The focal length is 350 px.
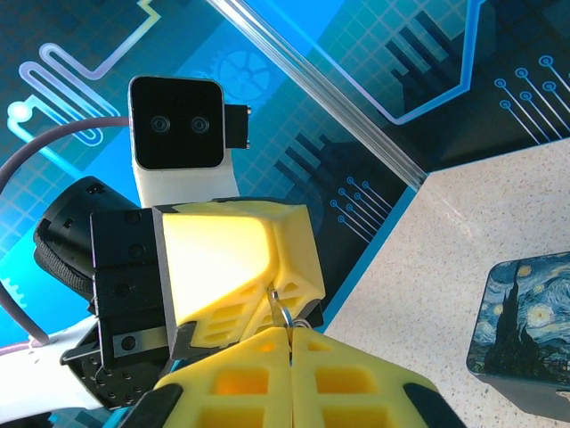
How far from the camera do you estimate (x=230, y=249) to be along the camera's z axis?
9.5cm

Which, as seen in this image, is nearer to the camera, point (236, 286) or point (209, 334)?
point (236, 286)

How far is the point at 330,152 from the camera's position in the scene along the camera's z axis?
33.87 inches

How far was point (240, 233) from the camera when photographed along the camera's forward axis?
0.307ft

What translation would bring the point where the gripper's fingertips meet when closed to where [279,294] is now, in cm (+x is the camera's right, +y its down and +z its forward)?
(-0.3, -1.2, 0.7)

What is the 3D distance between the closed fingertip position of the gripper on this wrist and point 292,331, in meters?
0.009

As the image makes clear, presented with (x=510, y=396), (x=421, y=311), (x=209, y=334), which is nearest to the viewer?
(x=209, y=334)

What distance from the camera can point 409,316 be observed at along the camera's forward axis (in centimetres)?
56.0

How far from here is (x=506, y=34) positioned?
0.493 meters

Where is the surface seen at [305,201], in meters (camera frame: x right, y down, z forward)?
(0.045, -0.040, 0.838)

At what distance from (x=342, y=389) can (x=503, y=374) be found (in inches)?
11.77

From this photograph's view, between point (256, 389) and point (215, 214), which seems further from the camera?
point (215, 214)

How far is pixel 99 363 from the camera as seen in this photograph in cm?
24.8

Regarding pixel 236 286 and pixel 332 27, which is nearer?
pixel 236 286

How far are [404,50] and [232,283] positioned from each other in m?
0.663

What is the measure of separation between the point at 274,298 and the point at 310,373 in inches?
1.30

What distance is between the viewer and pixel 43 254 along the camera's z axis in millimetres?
221

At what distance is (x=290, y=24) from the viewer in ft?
2.508

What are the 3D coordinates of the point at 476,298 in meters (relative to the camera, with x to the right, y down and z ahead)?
(0.259, 0.110, 0.472)

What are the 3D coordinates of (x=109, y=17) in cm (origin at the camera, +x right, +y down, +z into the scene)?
(-37.0, -41.7, 71.9)

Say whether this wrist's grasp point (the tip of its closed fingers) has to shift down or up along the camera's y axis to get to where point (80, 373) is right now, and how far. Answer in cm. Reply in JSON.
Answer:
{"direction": "down", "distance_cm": 8.0}

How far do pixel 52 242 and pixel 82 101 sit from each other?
2.032ft

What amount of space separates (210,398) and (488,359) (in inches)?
13.24

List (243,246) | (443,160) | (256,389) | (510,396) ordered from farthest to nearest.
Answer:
(443,160)
(510,396)
(243,246)
(256,389)

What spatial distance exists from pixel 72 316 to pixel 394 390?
779 millimetres

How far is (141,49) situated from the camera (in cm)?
73.9

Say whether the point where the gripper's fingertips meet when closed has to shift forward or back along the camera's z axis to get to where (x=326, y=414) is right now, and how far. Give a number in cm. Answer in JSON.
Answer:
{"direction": "back", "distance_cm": 3.6}
